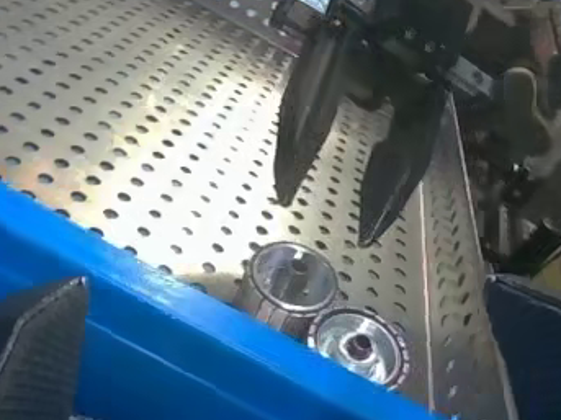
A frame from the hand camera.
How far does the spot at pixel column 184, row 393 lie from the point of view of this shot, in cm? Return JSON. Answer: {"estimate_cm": 14.6}
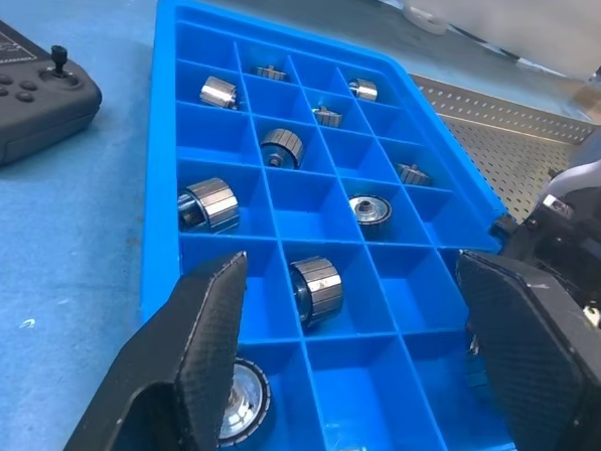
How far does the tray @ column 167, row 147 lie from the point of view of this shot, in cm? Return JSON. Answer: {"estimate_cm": 20.1}
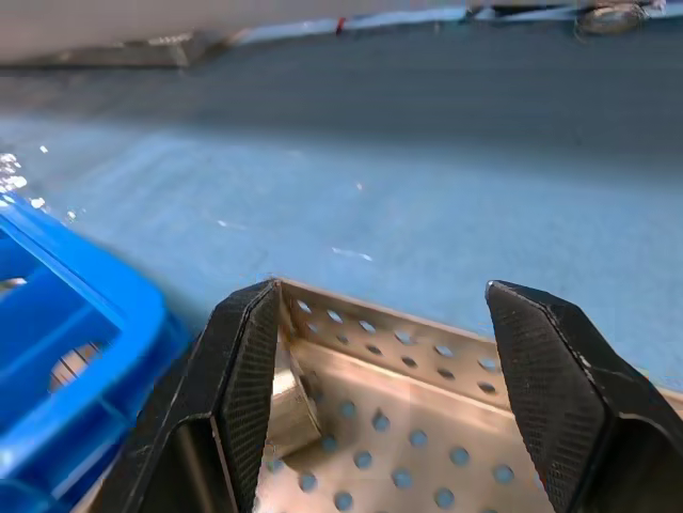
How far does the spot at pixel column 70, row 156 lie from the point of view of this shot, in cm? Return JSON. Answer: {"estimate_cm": 40.1}
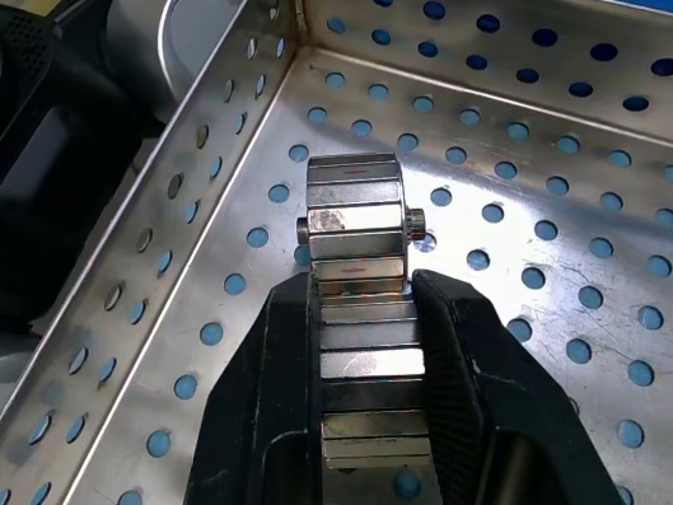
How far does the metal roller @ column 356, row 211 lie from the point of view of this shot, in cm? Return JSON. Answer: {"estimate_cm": 9.6}
